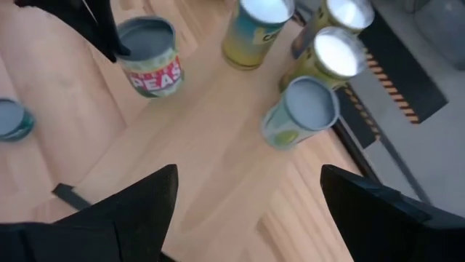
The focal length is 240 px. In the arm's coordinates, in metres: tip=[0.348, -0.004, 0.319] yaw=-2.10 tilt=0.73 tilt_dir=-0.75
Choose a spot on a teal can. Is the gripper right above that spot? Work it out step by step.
Teal can: at (17, 118)
Spot straight below the gripper: (209, 199)
Gap right in the image ≈ -0.296 m
Gap up in the image ≈ 0.124 m
Image right, in the arm's axes = (cos(yaw), sin(yaw)) = (cos(-2.10), sin(-2.10)) = (-0.505, -0.863)
Image up, in the arm's axes = (-sin(yaw), cos(yaw)) = (0.863, -0.505)
Move = gap right × image right + gap up × image up = -0.296 × (-0.505, -0.863) + 0.124 × (0.863, -0.505) = (0.256, 0.193) m
Target = tip + move = (0.348, -0.004) + (0.256, 0.193) = (0.604, 0.189) m
Length of the move = √(0.256² + 0.193²) = 0.321 m
Lined up (within 0.02 m)? 0.321 ≥ 0.02, so no
